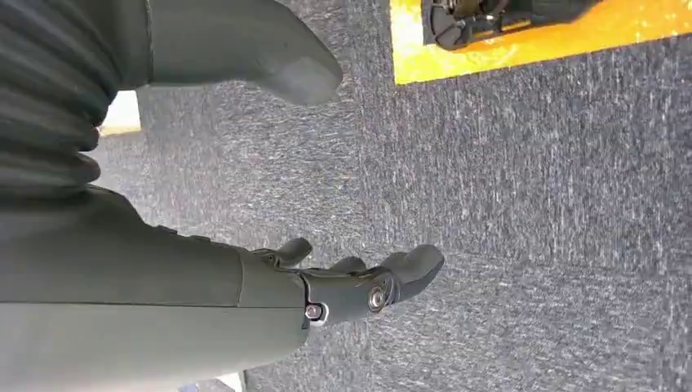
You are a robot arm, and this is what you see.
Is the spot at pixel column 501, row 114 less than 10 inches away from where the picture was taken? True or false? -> False.
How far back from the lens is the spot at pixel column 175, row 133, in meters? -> 1.15 meters.
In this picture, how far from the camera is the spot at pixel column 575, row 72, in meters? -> 0.47 meters.
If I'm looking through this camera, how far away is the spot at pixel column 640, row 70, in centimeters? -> 43 centimeters.
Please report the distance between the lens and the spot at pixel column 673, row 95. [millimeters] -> 419 millimeters.
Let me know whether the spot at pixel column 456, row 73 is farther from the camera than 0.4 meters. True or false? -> True.
